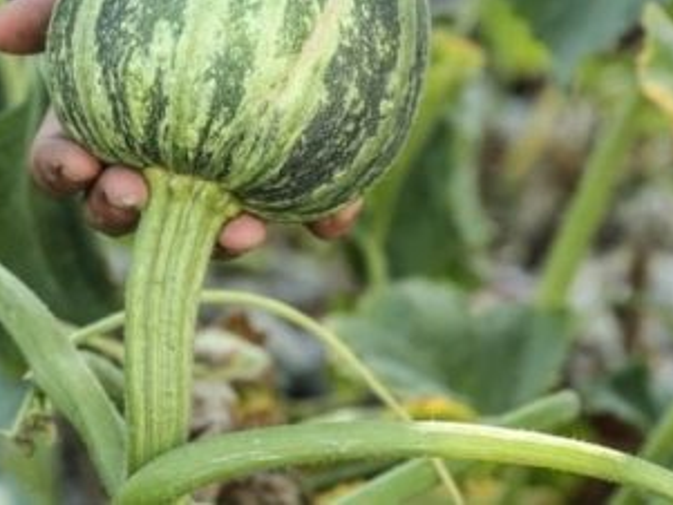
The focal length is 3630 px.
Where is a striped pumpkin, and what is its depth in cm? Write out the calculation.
Position in the image: (244, 36)
Edges: (57, 10), (423, 59)
Size in the image = sqrt((423 - 57)**2 + (59 - 10)**2) = 369 px
Real size ~ 15.1 cm
Distance from the camera = focal length * real size / size in the image = 3630 * 15.1 / 369 = 148.5 cm
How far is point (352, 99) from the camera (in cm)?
147.0
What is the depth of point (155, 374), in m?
1.424
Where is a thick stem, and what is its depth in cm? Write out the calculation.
Position in the image: (168, 307)
Edges: (144, 463), (186, 177)
Size in the image = sqrt((186 - 144)**2 + (463 - 177)**2) = 289 px
Real size ~ 11.4 cm
Distance from the camera = focal length * real size / size in the image = 3630 * 11.4 / 289 = 143.2 cm
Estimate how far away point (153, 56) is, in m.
1.464
